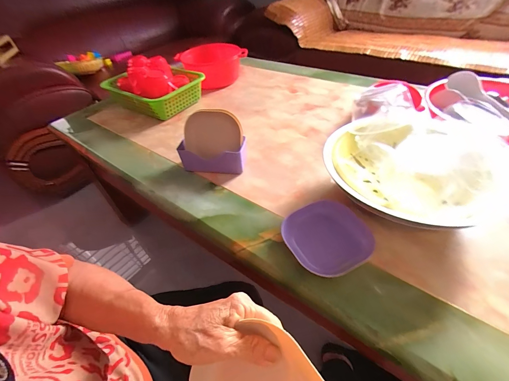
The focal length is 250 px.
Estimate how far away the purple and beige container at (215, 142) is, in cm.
54.8
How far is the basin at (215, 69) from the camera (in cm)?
93.9
